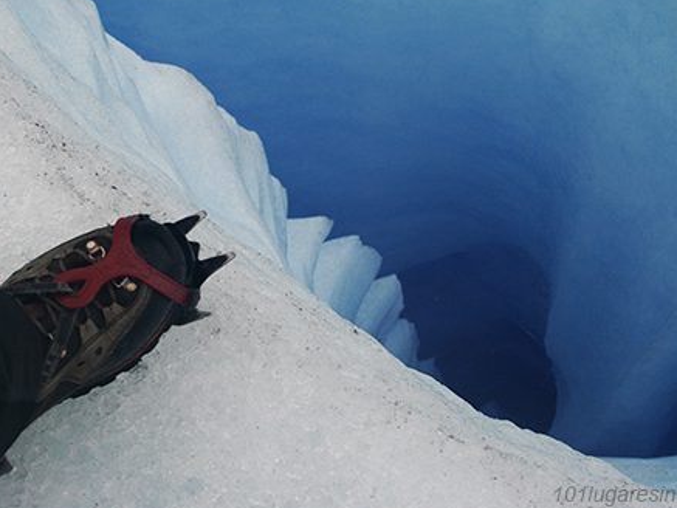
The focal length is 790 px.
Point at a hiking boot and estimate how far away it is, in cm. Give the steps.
Location: (109, 299)
Endpoints: (34, 412), (203, 216)
Size in the image = sqrt((203 - 34)**2 + (412 - 216)**2) = 259 px
True size ~ 20.1 cm
Depth = focal length * true size / size in the image = 790 * 20.1 / 259 = 61.3 cm
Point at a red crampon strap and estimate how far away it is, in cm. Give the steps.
Location: (118, 268)
Endpoints: (54, 276), (188, 288)
Size in the image = sqrt((188 - 54)**2 + (288 - 276)**2) = 135 px
True size ~ 10.4 cm
Depth = focal length * true size / size in the image = 790 * 10.4 / 135 = 60.9 cm
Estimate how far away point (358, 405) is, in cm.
68.2
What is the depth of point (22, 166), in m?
0.704
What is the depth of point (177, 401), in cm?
66.2
